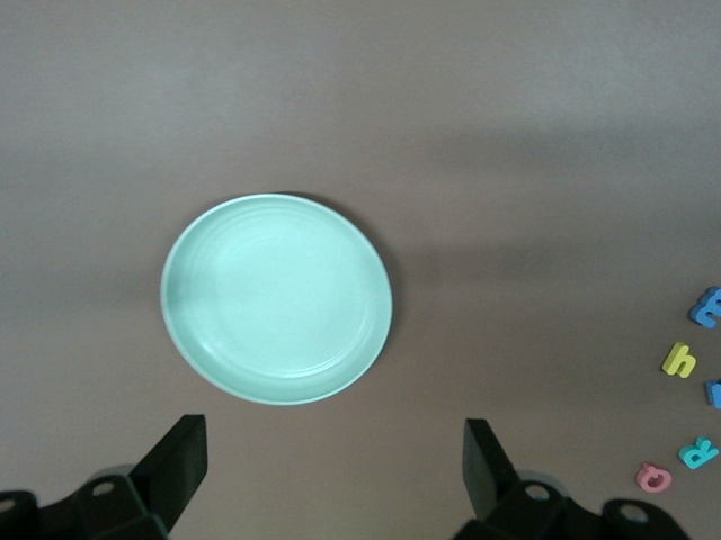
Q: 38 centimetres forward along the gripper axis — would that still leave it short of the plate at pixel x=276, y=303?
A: no
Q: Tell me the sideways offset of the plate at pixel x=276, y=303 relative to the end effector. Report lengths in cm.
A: 7.1 centimetres to the left to line up with the plate at pixel x=276, y=303.
